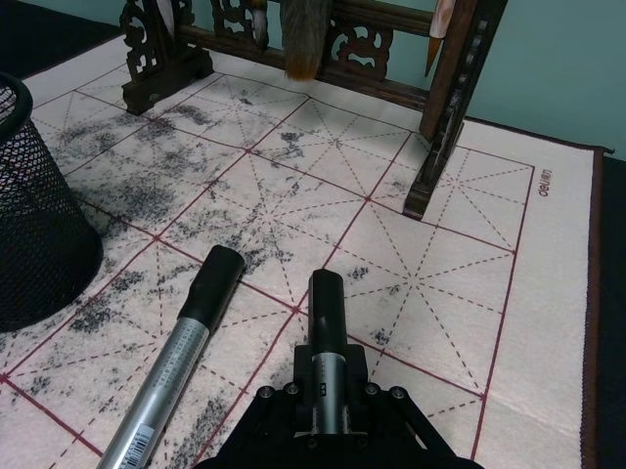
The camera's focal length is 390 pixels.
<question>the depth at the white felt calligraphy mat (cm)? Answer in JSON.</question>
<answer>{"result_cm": 20.5}</answer>
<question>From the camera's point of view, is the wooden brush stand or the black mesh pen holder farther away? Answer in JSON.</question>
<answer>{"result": "wooden brush stand"}</answer>
